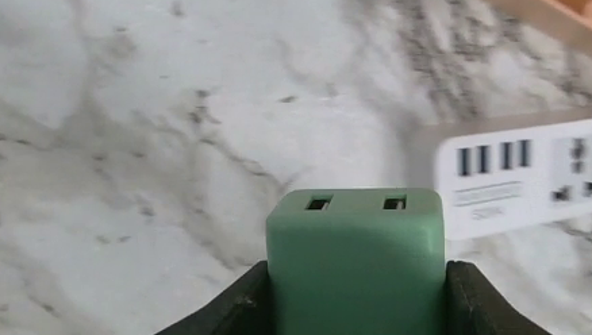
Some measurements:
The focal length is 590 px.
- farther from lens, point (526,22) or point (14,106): point (526,22)
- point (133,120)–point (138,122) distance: 2mm
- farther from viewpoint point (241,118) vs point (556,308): point (556,308)
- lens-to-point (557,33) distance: 270mm
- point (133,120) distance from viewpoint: 245mm
